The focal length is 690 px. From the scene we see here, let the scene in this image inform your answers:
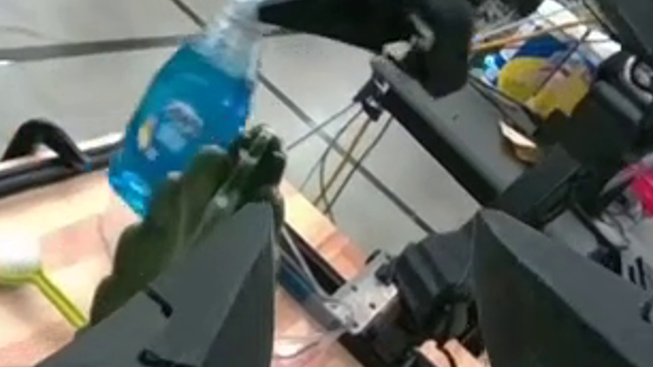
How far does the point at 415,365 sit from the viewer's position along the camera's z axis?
79.5cm

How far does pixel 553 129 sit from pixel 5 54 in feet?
5.929

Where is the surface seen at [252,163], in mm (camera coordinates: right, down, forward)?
(-26, -8, 249)

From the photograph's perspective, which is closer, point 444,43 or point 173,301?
point 173,301

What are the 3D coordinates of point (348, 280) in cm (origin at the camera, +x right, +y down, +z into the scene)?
(2.8, 12.1, 89.0)

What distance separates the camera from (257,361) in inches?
3.51

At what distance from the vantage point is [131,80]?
2555 millimetres

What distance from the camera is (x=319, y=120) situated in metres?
3.095

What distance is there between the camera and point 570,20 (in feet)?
4.264

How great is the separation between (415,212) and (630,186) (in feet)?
5.740

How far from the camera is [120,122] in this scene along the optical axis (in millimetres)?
2316

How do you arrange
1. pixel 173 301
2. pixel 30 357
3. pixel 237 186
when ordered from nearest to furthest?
pixel 173 301 → pixel 237 186 → pixel 30 357

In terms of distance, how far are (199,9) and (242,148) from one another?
127.32 inches

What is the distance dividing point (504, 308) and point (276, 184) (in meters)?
0.171

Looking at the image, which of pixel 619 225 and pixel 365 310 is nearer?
pixel 365 310

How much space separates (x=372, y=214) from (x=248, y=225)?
269.2cm

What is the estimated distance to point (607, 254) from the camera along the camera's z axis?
1152 mm

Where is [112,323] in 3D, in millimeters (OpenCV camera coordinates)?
(-21, 14, 69)

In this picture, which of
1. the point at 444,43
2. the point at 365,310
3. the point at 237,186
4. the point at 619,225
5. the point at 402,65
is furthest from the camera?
the point at 619,225

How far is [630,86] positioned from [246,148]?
52.9cm

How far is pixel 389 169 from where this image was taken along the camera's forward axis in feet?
10.293

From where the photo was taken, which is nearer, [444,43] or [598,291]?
[598,291]

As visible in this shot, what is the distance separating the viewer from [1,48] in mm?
2253
